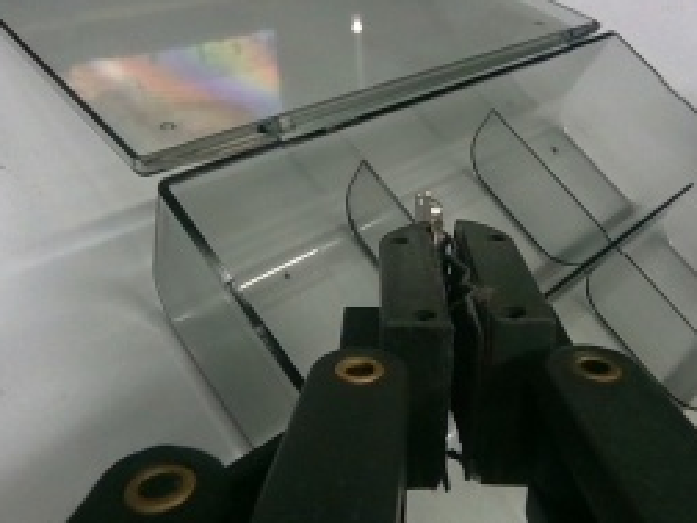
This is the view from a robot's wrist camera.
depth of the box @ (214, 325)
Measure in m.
The box @ (214, 325) is at a depth of 0.123 m.
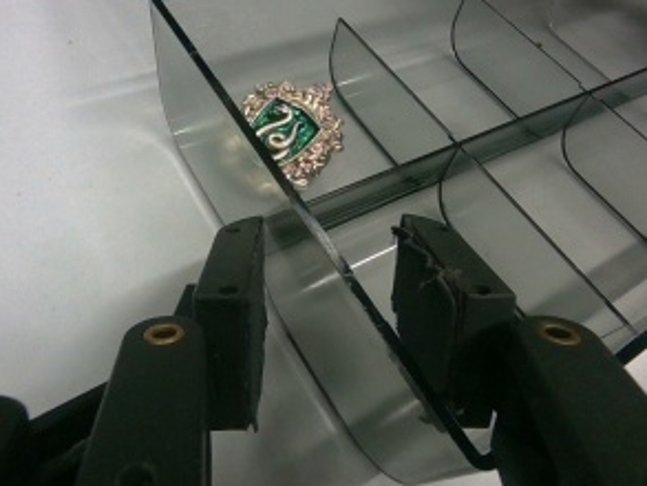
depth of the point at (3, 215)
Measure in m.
The point at (3, 215) is at a depth of 0.121 m.
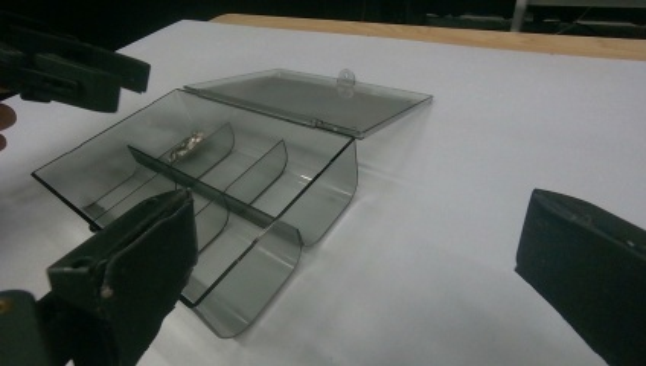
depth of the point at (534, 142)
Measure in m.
The point at (534, 142) is at a depth of 0.232 m.
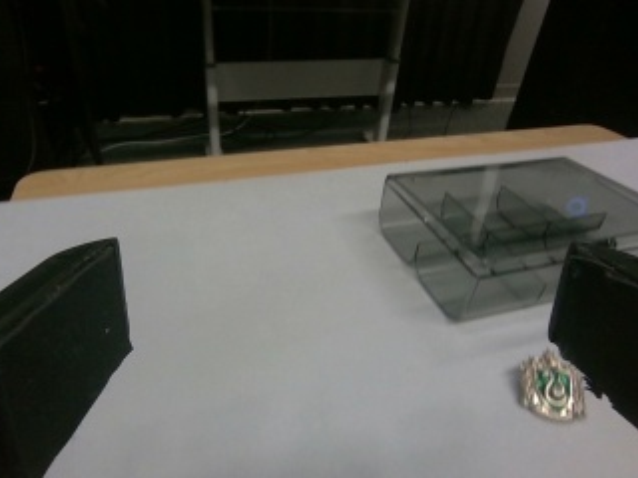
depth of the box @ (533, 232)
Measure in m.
The box @ (533, 232) is at a depth of 0.290 m.
